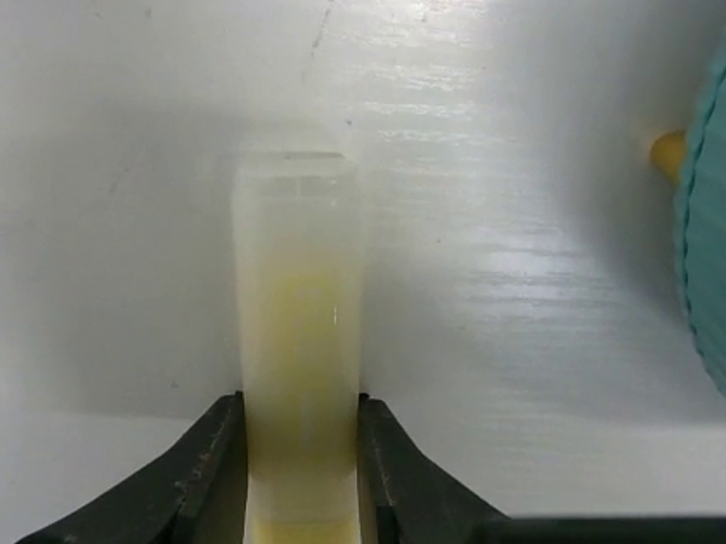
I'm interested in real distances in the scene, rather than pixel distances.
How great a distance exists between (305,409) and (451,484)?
50 mm

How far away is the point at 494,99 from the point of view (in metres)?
0.126

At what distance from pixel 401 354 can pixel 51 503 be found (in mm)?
90

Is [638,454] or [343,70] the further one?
[638,454]

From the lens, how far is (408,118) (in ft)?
0.411

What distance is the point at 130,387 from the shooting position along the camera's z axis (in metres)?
0.142

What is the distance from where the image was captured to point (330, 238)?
12.5 cm

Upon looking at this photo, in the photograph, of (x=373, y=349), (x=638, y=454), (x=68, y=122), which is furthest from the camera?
(x=638, y=454)

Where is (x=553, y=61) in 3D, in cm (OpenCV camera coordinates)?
(3.4, -3.7, 12.4)

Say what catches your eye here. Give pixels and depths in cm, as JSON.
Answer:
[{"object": "yellow marker", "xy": [298, 310], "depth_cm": 12.9}]

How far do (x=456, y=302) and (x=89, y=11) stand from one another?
8.7cm

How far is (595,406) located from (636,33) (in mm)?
82

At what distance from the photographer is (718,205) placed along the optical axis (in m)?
0.103

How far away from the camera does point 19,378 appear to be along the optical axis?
13.8 cm

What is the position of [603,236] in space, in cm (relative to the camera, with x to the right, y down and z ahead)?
(4.9, -0.7, 14.1)

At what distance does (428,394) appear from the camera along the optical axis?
0.153m

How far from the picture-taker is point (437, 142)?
12.8 cm

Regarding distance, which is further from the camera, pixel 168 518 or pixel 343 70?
pixel 343 70
